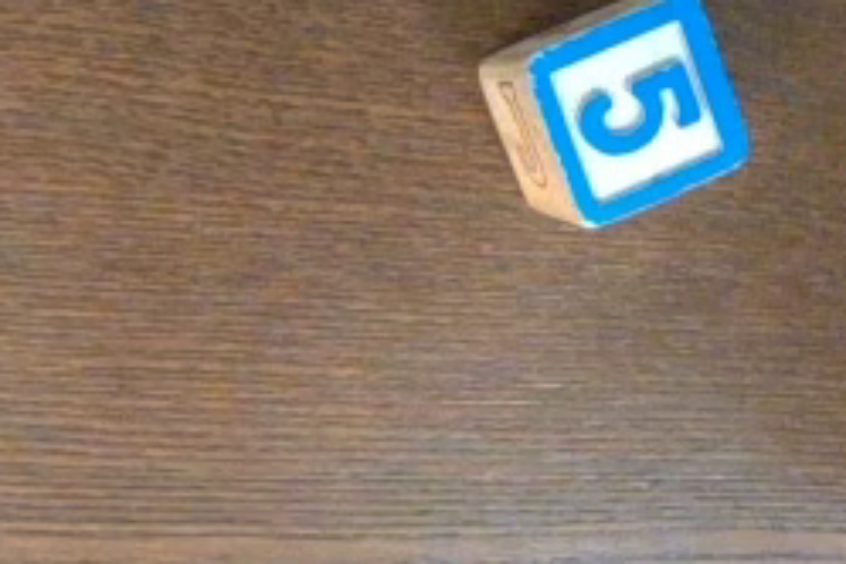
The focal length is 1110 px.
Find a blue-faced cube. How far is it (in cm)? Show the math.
Pixel: (613, 103)
Edge pixels: (581, 21), (654, 204)
Size in the image = sqrt((654 - 581)**2 + (204 - 21)**2) = 197 px
Real size ~ 3.2 cm
Depth = focal length * real size / size in the image = 1110 * 3.2 / 197 = 18.0 cm
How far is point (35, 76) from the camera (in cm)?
19.6
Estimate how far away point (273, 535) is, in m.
0.212
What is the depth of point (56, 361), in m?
0.203
